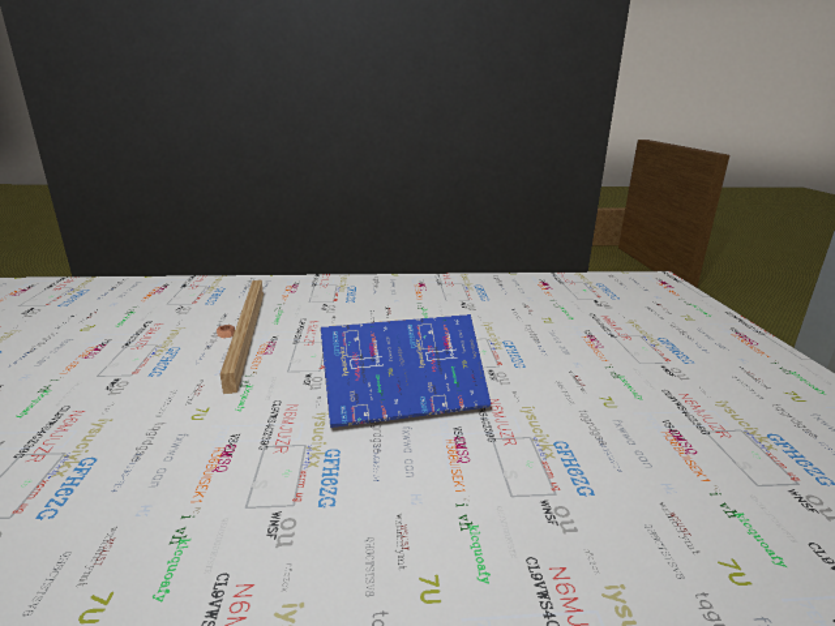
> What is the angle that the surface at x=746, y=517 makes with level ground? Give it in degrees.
0
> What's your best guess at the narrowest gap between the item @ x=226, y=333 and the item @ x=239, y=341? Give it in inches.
0.3
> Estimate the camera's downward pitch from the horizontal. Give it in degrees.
23
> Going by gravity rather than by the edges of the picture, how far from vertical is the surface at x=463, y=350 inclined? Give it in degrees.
48
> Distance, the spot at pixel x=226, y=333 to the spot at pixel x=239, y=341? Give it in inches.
2.3
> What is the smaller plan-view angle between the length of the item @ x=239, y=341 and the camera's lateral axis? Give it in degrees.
80
